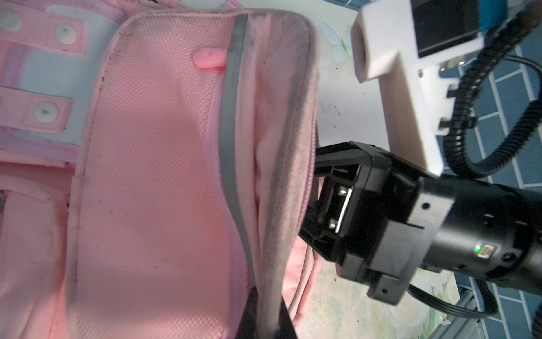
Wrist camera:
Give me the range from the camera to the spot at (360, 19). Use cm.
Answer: The spot at (360, 19) lies at roughly 10.6 cm from the camera.
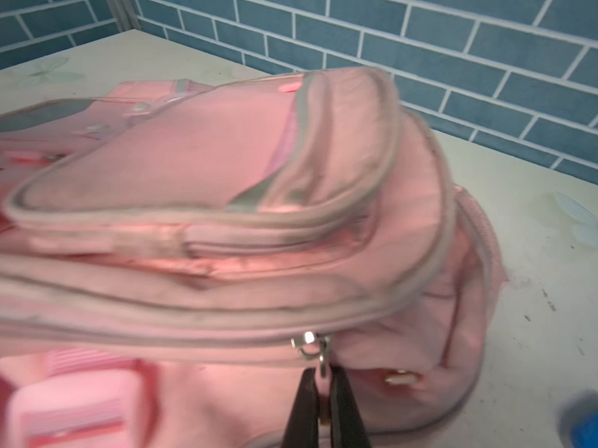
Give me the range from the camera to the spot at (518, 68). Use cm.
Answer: The spot at (518, 68) lies at roughly 32.8 cm from the camera.
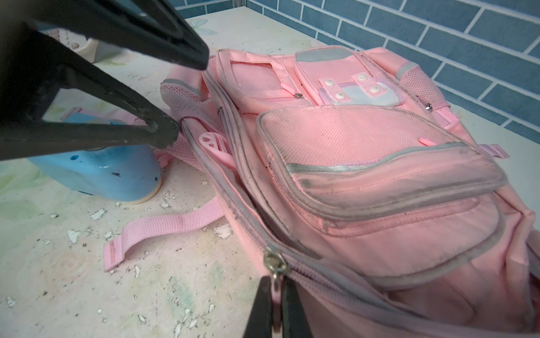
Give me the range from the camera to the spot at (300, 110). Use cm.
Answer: The spot at (300, 110) lies at roughly 19.5 cm from the camera.
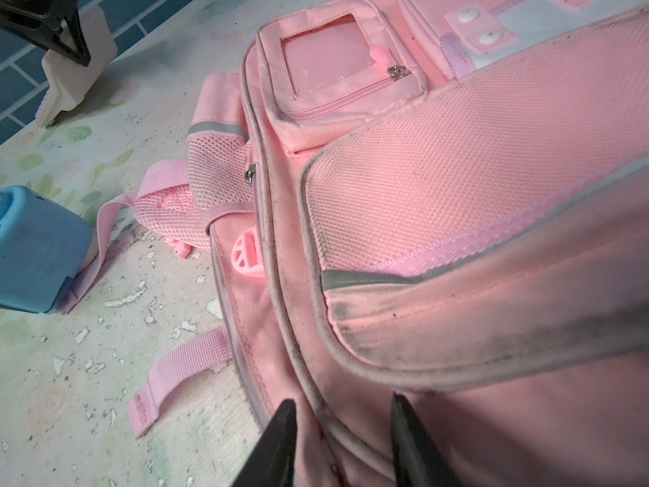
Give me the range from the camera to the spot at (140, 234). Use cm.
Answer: The spot at (140, 234) lies at roughly 26.9 cm from the camera.
